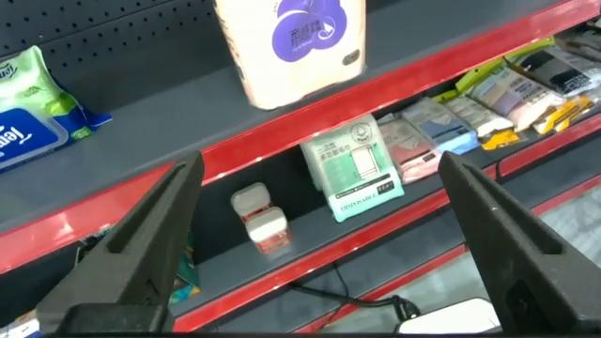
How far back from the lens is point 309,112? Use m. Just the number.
0.363

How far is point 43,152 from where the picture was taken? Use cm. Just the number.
37.7

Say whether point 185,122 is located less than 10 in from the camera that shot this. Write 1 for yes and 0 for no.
0

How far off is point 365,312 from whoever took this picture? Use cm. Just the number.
103.2

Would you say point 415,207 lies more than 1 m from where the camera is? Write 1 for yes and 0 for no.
0

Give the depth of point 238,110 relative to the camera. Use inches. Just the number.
14.8

